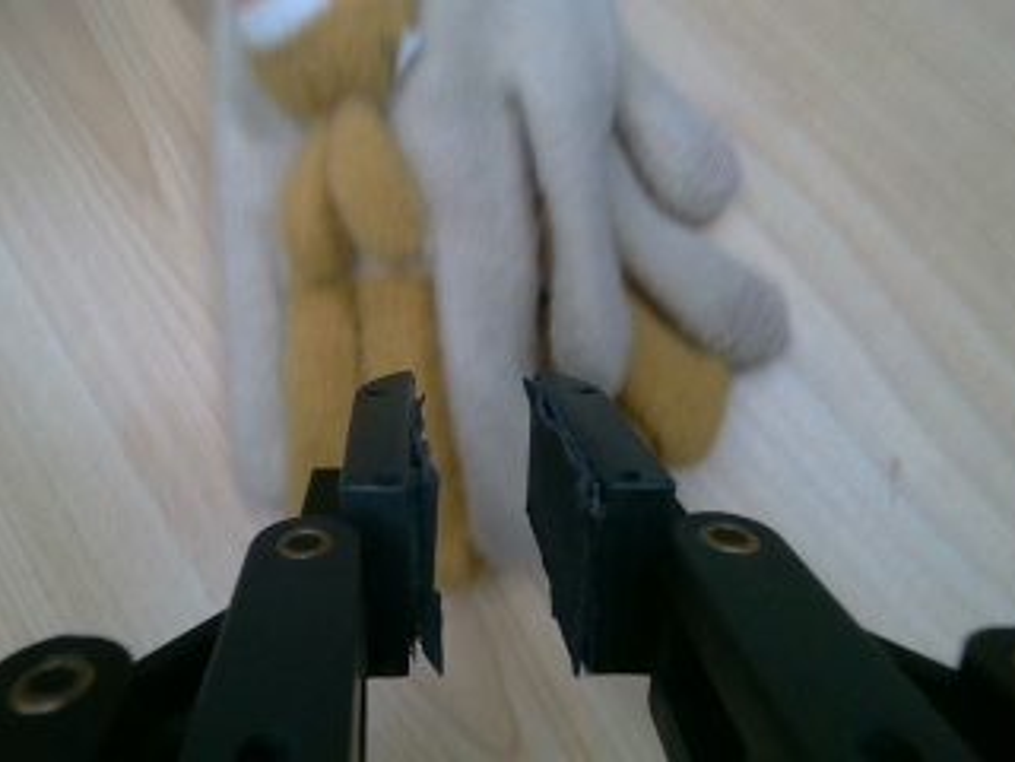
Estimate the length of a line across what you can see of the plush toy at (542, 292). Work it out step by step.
Physical size ≈ 12.1 cm
Opposite edges: (226, 292), (775, 292)
Apparent size = 775 - 226 = 549 px
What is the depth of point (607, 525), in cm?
7.2
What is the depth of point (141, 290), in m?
0.168
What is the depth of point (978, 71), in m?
0.167
